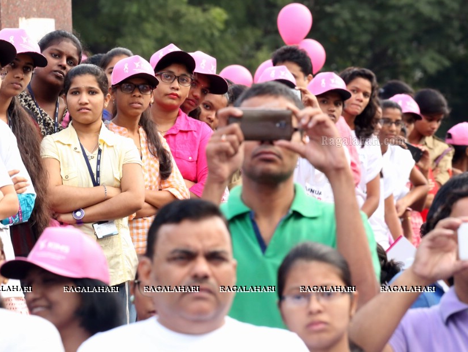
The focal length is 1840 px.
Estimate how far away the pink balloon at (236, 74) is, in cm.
1777.2
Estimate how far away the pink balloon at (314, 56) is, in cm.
1948.8
